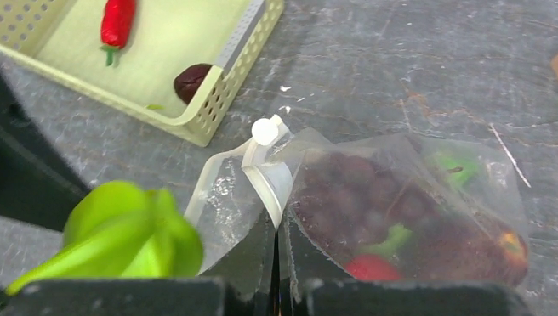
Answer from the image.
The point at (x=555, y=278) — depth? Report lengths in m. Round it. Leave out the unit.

0.31

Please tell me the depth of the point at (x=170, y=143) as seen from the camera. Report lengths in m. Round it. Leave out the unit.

0.39

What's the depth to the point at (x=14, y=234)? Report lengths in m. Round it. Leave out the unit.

0.38

